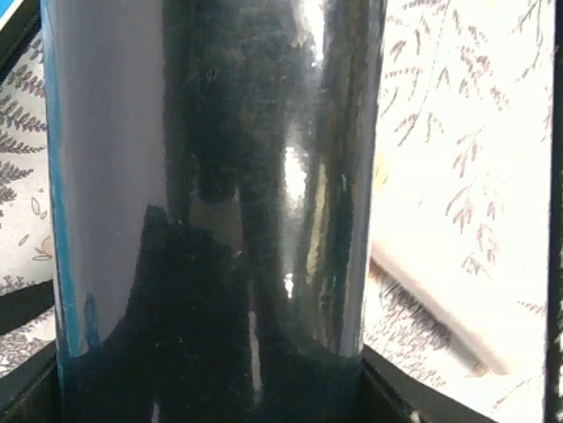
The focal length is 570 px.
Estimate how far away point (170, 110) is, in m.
0.082
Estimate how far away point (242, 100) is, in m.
0.082
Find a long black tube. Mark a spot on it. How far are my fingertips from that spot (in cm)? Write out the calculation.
Where the fingertips would meet: pixel (213, 342), depth ≈ 14.9 cm
Long black tube: pixel (212, 46), depth ≈ 8.0 cm
Forward = object depth - fingertip depth = 8.0 - 14.9 = -6.9 cm
Right of the fingertips ≈ 0.1 cm
Down from the fingertips ≈ -5.1 cm
Distance = sqrt(forward^2 + right^2 + down^2) = sqrt((-6.9)^2 + 0.1^2 + (-5.1)^2) = 8.6 cm
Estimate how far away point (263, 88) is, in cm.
8.2
